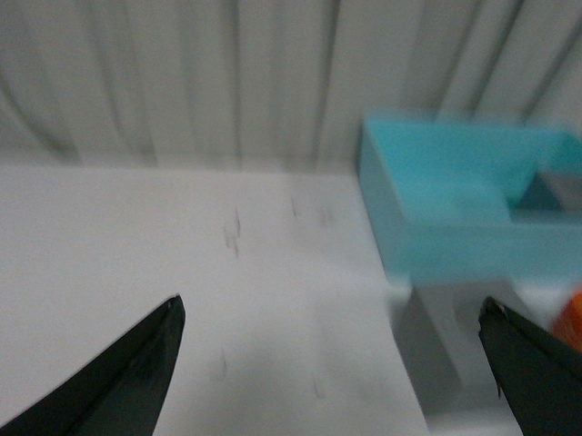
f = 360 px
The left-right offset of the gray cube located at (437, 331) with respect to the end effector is 10 cm right.
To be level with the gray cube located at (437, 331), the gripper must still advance 12 cm.
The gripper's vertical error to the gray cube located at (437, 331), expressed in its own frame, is 14 cm down.
